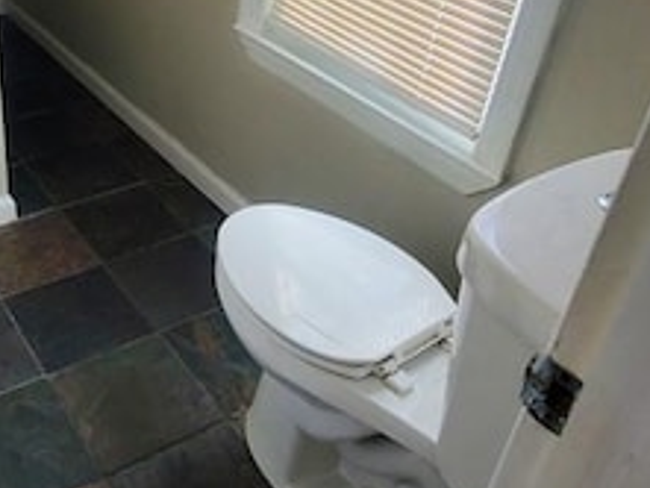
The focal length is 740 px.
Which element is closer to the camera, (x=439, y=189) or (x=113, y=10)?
(x=439, y=189)

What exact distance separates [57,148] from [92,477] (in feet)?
4.16

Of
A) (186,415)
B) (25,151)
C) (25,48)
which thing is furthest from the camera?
(25,48)

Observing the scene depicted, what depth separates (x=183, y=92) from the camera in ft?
7.39

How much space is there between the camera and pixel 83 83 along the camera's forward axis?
272 cm

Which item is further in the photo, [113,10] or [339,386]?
[113,10]

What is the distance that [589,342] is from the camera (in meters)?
0.58

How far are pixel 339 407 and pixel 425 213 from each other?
588mm

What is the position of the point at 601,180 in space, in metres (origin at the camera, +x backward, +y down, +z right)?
(-0.98, -0.08, 0.30)

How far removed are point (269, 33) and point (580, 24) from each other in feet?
2.60

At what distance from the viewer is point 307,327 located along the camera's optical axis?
1.28 metres

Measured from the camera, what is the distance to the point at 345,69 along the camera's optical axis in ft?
5.72

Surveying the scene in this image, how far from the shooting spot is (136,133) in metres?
2.50

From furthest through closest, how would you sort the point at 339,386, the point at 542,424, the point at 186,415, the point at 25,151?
the point at 25,151 > the point at 186,415 > the point at 339,386 > the point at 542,424

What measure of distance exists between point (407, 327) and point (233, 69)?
1.01 metres

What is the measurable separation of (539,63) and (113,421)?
3.59 feet

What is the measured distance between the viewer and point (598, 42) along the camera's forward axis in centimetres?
134

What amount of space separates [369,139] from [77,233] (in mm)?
880

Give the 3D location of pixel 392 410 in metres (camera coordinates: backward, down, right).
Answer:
(-1.24, 0.25, 0.08)

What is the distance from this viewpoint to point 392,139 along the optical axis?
1.69 m

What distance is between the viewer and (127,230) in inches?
82.9

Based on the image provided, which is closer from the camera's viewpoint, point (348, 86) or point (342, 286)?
point (342, 286)

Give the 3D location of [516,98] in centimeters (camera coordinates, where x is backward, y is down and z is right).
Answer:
(-145, -27, 32)
